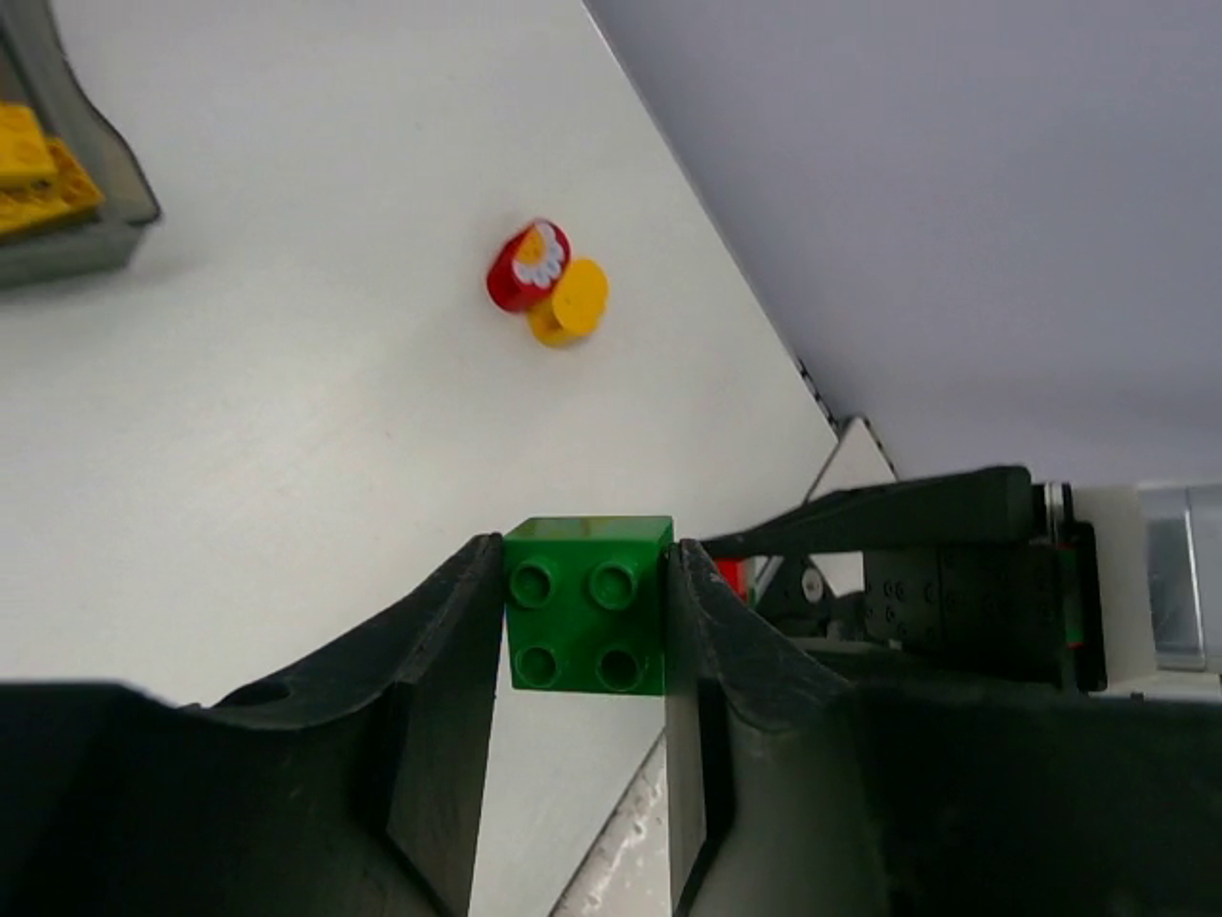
Q: Suppose a depth-based mist overlay is applied to the picture. Which of the red lego near (531, 258) or the green brick near (583, 574) would be hidden more by the mist?
A: the red lego
Q: With depth measured from the camera, does `depth(the red lego near (531, 258)) < depth(the green brick near (583, 574))` hold?
A: no
